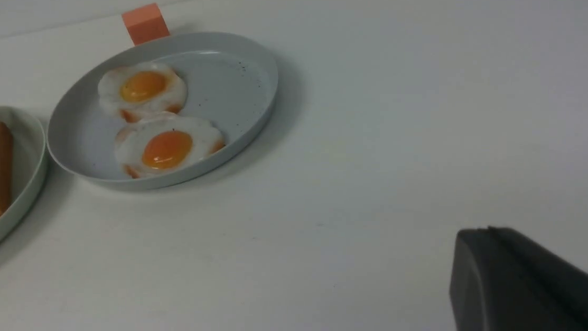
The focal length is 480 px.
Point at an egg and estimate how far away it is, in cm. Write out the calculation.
Location: (142, 88)
Endpoints: (99, 100), (184, 83)
Size in the image = √((184 - 99)² + (100 - 83)²) = 87 px
True size ≈ 7.4 cm
Depth = focal length · true size / size in the image = 480 · 7.4 / 87 = 40.8 cm
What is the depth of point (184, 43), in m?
0.454
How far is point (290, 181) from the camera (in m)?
0.325
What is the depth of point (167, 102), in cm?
39.8
